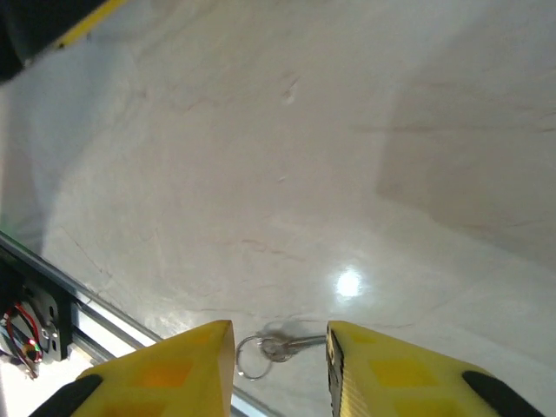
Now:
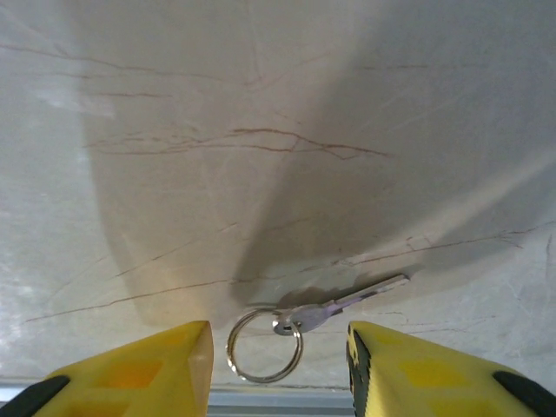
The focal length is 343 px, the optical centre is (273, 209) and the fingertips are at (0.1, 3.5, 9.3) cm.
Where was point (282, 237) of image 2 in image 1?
[263, 294]
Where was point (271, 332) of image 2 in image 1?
[260, 353]
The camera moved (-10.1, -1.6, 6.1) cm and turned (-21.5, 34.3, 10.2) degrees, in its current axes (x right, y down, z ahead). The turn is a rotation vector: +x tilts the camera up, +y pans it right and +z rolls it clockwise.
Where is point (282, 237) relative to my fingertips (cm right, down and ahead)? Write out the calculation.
In image 1: (263, 294)
Lens distortion: small
With the camera's turn undone = (263, 294) rotated by (21.5, -34.3, -10.2) degrees = (34, 186)
Shift in x = 34 - 282 = -248 px
Pixels from centre = 34 - 273 = -239 px
Depth = (focal length * move right - pixels from centre * move ahead) / shift = (343 * (-10.1) - (-239) * 6.1) / (-248) = (-3464.3 - (-1457.9)) / (-248) = -2006.4 / (-248) = 8.1 cm
Right of the camera = (x - centre x) * depth / focal length = (282 - 273) * 8.1 / 343 = 0.2 cm
Down from the camera = (y - centre y) * depth / focal length = (237 - 209) * 8.1 / 343 = 0.7 cm
From the fingertips = (right, down, depth) - fingertips = (0.2, 0.7, 8.1) - (0.1, 3.5, 9.3) = (0.1, -2.8, -1.2) cm
Would closing now pinch that exact spot? no
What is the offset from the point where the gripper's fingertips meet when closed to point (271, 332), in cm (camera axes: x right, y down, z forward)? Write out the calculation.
In image 1: (260, 353)
Lens distortion: small
With the camera's turn undone = (260, 353) rotated by (21.5, -34.3, -10.2) degrees = (51, 248)
Shift in x = 51 - 271 = -220 px
Pixels from centre = 51 - 273 = -222 px
Depth = (focal length * move right - pixels from centre * move ahead) / shift = (343 * (-10.1) - (-222) * 6.1) / (-220) = (-3464.3 - (-1354.2)) / (-220) = -2110.1 / (-220) = 9.6 cm
Right of the camera = (x - centre x) * depth / focal length = (271 - 273) * 9.6 / 343 = -0.1 cm
Down from the camera = (y - centre y) * depth / focal length = (332 - 209) * 9.6 / 343 = 3.4 cm
From the fingertips = (right, down, depth) - fingertips = (-0.1, 3.4, 9.6) - (0.1, 3.5, 9.3) = (-0.2, -0.1, 0.3) cm
Would closing now pinch that exact spot? yes
